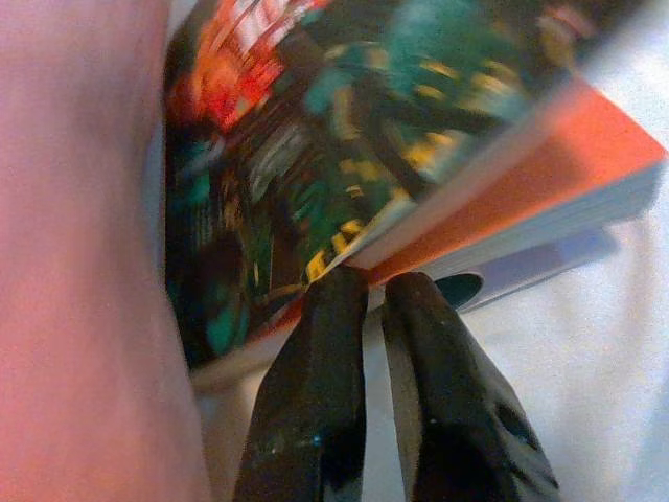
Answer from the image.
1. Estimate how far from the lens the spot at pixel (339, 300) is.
8.0 centimeters
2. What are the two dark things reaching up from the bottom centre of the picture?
Your gripper's fingers
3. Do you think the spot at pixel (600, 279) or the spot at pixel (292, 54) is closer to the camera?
the spot at pixel (600, 279)
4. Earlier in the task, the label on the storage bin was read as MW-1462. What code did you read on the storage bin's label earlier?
MW-1462
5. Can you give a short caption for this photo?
Gripper fingers at a colourful book's edge
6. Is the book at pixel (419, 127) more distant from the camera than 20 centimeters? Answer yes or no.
no
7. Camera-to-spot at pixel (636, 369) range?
10.7 centimeters
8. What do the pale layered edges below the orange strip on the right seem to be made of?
Paper
